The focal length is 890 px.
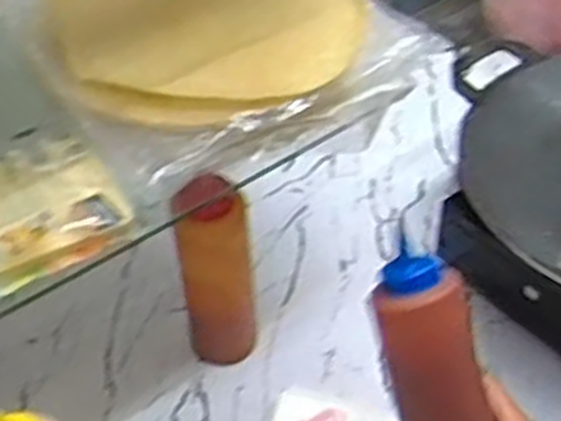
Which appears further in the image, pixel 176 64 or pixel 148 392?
pixel 148 392

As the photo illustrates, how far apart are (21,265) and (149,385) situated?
293 millimetres

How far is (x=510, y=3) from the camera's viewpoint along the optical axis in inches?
43.29

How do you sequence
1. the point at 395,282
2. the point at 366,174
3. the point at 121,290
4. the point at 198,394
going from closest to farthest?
the point at 395,282 → the point at 198,394 → the point at 121,290 → the point at 366,174

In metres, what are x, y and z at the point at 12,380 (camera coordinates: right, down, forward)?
(-0.226, 0.145, 0.778)

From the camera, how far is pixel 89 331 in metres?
0.822

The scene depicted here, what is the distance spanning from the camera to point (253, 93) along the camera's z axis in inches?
22.38

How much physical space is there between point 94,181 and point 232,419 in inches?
11.37

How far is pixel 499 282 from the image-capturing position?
0.786 metres

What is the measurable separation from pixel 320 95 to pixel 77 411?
1.186 feet

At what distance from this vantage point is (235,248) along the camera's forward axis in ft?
2.297

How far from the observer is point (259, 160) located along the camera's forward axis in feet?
1.928

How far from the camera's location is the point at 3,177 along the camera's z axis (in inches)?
21.89

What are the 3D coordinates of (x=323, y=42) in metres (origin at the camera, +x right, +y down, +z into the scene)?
(0.029, -0.112, 0.605)

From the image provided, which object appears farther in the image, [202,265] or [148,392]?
[148,392]

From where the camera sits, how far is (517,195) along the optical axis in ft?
2.378

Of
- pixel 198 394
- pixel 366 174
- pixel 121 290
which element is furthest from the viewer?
pixel 366 174

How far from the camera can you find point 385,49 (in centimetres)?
61.4

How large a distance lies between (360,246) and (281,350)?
14.4 cm

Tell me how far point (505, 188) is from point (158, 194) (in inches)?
12.26

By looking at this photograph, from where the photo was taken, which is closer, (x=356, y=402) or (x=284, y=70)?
(x=284, y=70)

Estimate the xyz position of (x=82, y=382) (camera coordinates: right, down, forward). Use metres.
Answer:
(-0.169, 0.148, 0.783)

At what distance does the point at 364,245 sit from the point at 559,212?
0.719ft
